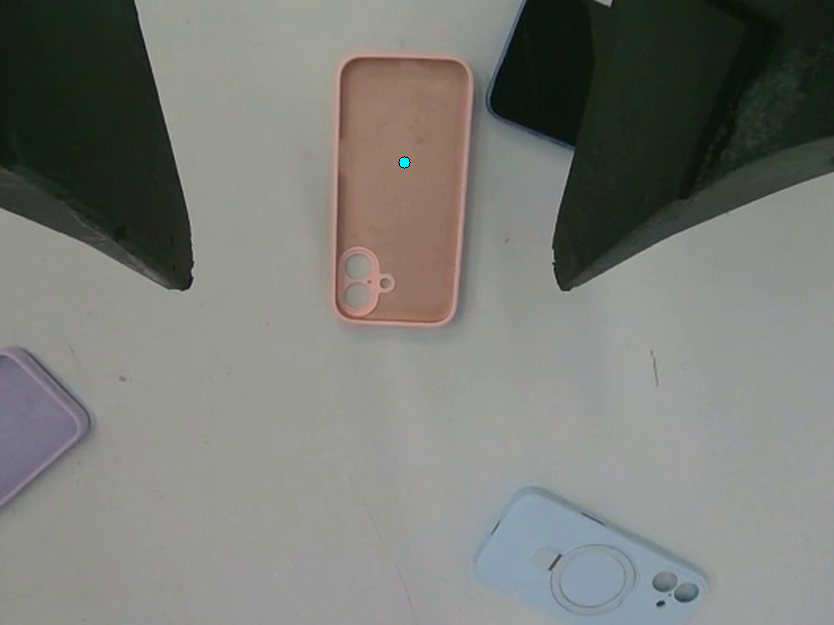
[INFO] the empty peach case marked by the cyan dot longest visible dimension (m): 0.151
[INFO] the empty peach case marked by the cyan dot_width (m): 0.075
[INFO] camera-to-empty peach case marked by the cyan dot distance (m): 0.353
